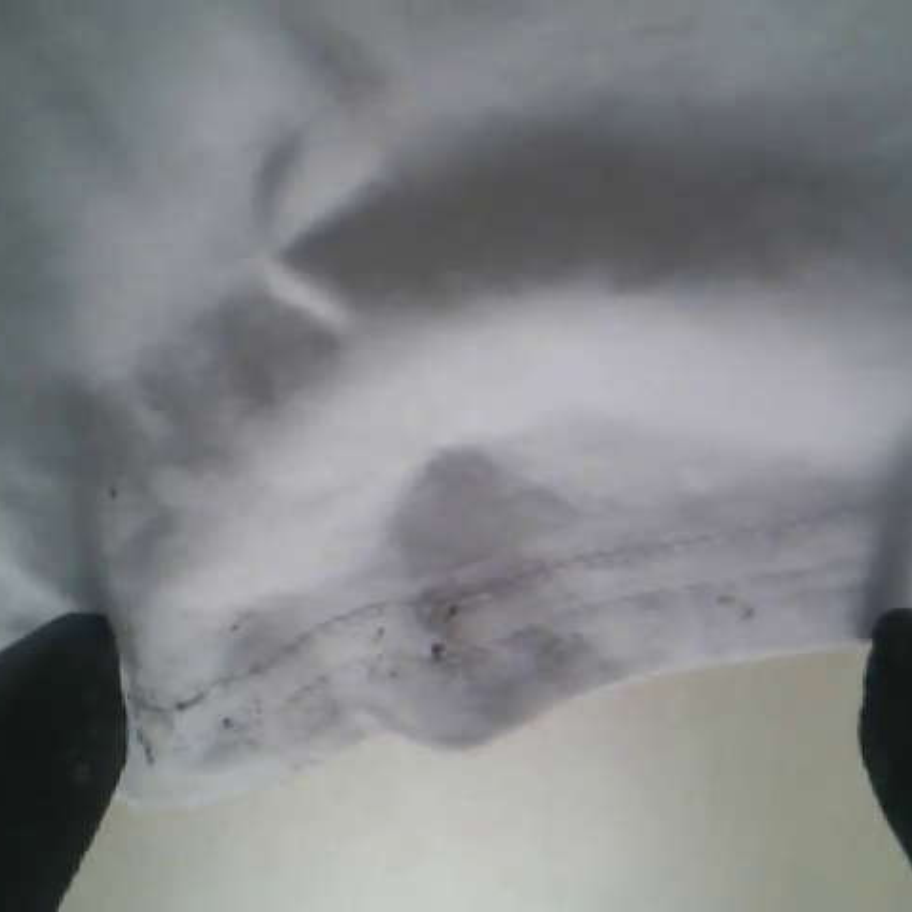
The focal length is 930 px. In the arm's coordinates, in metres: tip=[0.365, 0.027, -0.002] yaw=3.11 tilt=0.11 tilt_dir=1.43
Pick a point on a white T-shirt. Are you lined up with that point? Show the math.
White T-shirt: pixel (451, 369)
Spot straight below the gripper: (500, 644)
Error right in the picture ≈ -0.006 m
Error up in the picture ≈ 0.039 m
Picture right, in the arm's axes = (cos(yaw), sin(yaw)) = (cos(3.11), sin(3.11)) = (-1.000, 0.032)
Picture up, in the arm's axes = (-sin(yaw), cos(yaw)) = (-0.032, -1.000)
Move = error right · picture right + error up · picture up = -0.006 · (-1.000, 0.032) + 0.039 · (-0.032, -1.000) = (0.005, -0.039) m
Target = tip + move = (0.365, 0.027) + (0.005, -0.039) = (0.370, -0.012) m
Length of the move = √(0.005² + (-0.039)²) = 0.039 m
Lined up (within 0.02 m)? 0.039 ≥ 0.02, so no
